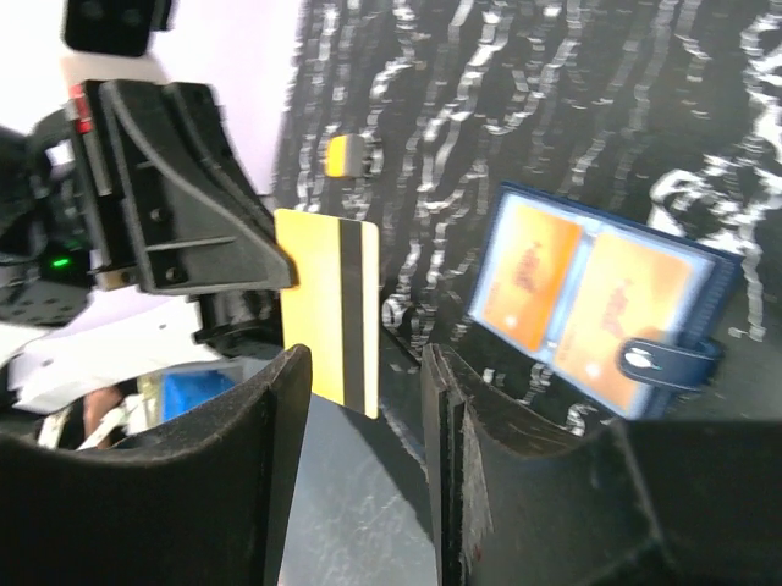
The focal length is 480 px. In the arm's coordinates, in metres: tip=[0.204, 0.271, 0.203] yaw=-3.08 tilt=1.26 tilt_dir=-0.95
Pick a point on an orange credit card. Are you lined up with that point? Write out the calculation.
Orange credit card: at (633, 286)
Spot straight below the gripper: (646, 341)
Error right in the image ≈ -0.013 m
Error up in the image ≈ 0.029 m
Image right, in the arm's axes = (cos(yaw), sin(yaw)) = (cos(-3.08), sin(-3.08)) = (-0.998, -0.062)
Image up, in the arm's axes = (-sin(yaw), cos(yaw)) = (0.062, -0.998)
Move = error right × image right + error up × image up = -0.013 × (-0.998, -0.062) + 0.029 × (0.062, -0.998) = (0.015, -0.028) m
Target = tip + move = (0.204, 0.271) + (0.015, -0.028) = (0.219, 0.243) m
Distance to move = √(0.015² + (-0.028)²) = 0.032 m
Lined up (within 0.02 m)? 0.032 ≥ 0.02, so no
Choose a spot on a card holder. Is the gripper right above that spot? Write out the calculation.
Card holder: at (579, 281)
Spot straight below the gripper: (646, 341)
Error right in the image ≈ -0.046 m
Error up in the image ≈ 0.034 m
Image right, in the arm's axes = (cos(yaw), sin(yaw)) = (cos(-3.08), sin(-3.08)) = (-0.998, -0.062)
Image up, in the arm's axes = (-sin(yaw), cos(yaw)) = (0.062, -0.998)
Move = error right × image right + error up × image up = -0.046 × (-0.998, -0.062) + 0.034 × (0.062, -0.998) = (0.048, -0.031) m
Target = tip + move = (0.204, 0.271) + (0.048, -0.031) = (0.252, 0.240) m
Distance to move = √(0.048² + (-0.031)²) = 0.057 m
Lined up (within 0.02 m)? 0.057 ≥ 0.02, so no
